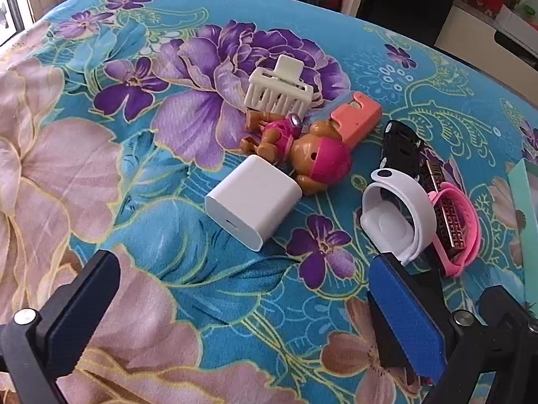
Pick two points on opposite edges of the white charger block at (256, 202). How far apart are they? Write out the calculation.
True span ~ 4.1 cm
Opposite edges: (225, 177), (281, 222)
Apparent span = sqrt((281 - 225)**2 + (222 - 177)**2) = 72 px
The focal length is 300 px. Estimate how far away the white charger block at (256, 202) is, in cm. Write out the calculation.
Depth = focal length * true span / apparent span = 300 * 4.1 / 72 = 17.1 cm
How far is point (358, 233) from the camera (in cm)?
18.8
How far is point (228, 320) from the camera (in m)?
0.15
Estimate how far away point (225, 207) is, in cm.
16.3
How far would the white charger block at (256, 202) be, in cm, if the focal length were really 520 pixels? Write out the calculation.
Depth = focal length * true span / apparent span = 520 * 4.1 / 72 = 29.6 cm
